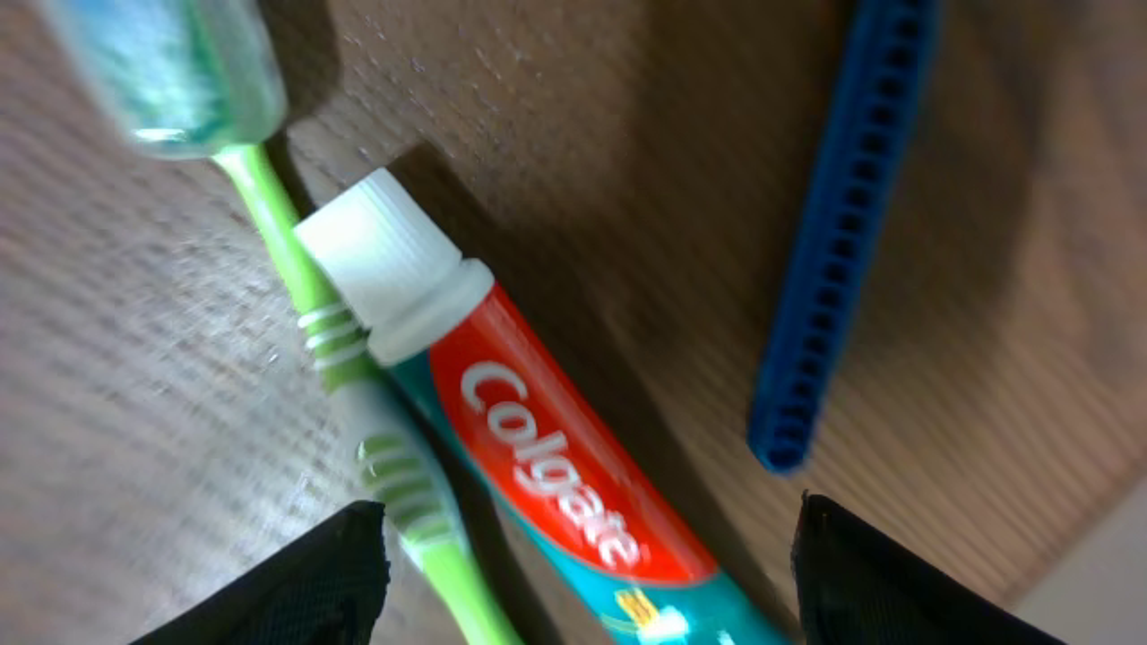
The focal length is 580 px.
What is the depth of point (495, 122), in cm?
9.6
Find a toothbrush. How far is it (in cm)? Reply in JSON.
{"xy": [172, 60], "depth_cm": 7.1}
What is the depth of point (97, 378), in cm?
9.7
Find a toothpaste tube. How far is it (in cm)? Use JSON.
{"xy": [456, 346], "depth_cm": 8.7}
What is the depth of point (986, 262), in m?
0.119
